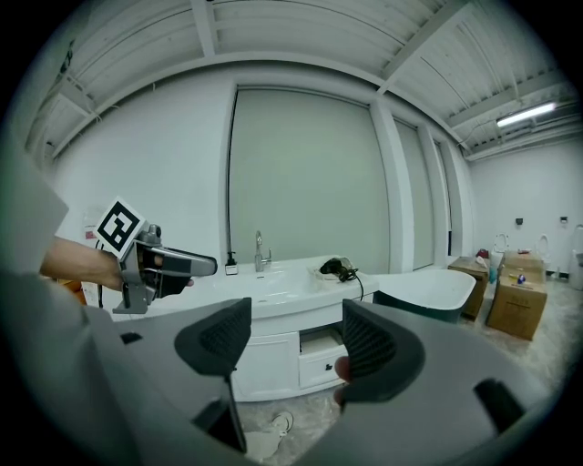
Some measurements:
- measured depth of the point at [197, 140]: 32.0 inches
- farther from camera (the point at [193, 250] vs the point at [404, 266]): the point at [404, 266]
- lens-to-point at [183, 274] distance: 6.4 inches
